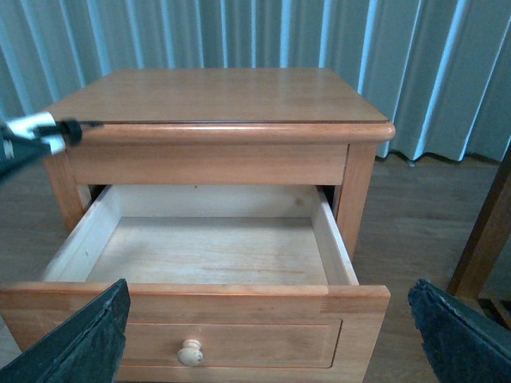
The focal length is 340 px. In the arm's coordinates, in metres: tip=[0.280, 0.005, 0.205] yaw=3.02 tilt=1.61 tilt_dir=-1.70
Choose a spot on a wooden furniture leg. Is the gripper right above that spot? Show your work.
Wooden furniture leg: at (349, 201)
Going straight down, the gripper lands: below the picture
Gap right in the picture ~ 0.148 m
Gap up in the picture ~ 0.358 m
Picture right, in the arm's axes = (cos(yaw), sin(yaw)) = (cos(3.02), sin(3.02)) = (-0.993, 0.121)
Picture up, in the arm's axes = (-sin(yaw), cos(yaw)) = (-0.121, -0.993)
Move = gap right * picture right + gap up * picture up = 0.148 * (-0.993, 0.121) + 0.358 * (-0.121, -0.993) = (-0.190, -0.338) m
New position = tip + move = (0.280, 0.005) + (-0.190, -0.338) = (0.090, -0.333) m
Length of the move = sqrt((-0.190)**2 + (-0.338)**2) = 0.388 m
Lined up (within 0.02 m)? 0.388 >= 0.02, so no
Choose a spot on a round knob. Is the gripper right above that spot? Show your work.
Round knob: at (188, 356)
Going straight down, the gripper lands: below the picture
Gap right in the picture ~ -0.061 m
Gap up in the picture ~ 0.145 m
Picture right, in the arm's axes = (cos(yaw), sin(yaw)) = (cos(3.02), sin(3.02)) = (-0.993, 0.121)
Picture up, in the arm's axes = (-sin(yaw), cos(yaw)) = (-0.121, -0.993)
Move = gap right * picture right + gap up * picture up = -0.061 * (-0.993, 0.121) + 0.145 * (-0.121, -0.993) = (0.043, -0.151) m
New position = tip + move = (0.280, 0.005) + (0.043, -0.151) = (0.323, -0.146) m
Length of the move = sqrt(0.043**2 + (-0.151)**2) = 0.157 m
Lined up (within 0.02 m)? 0.157 >= 0.02, so no
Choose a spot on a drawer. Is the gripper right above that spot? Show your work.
Drawer: at (237, 268)
Going straight down, the gripper lands: below the picture
Gap right in the picture ~ -0.015 m
Gap up in the picture ~ 0.315 m
Picture right, in the arm's axes = (cos(yaw), sin(yaw)) = (cos(3.02), sin(3.02)) = (-0.993, 0.121)
Picture up, in the arm's axes = (-sin(yaw), cos(yaw)) = (-0.121, -0.993)
Move = gap right * picture right + gap up * picture up = -0.015 * (-0.993, 0.121) + 0.315 * (-0.121, -0.993) = (-0.023, -0.315) m
New position = tip + move = (0.280, 0.005) + (-0.023, -0.315) = (0.257, -0.310) m
Length of the move = sqrt((-0.023)**2 + (-0.315)**2) = 0.316 m
Lined up (within 0.02 m)? 0.316 >= 0.02, so no
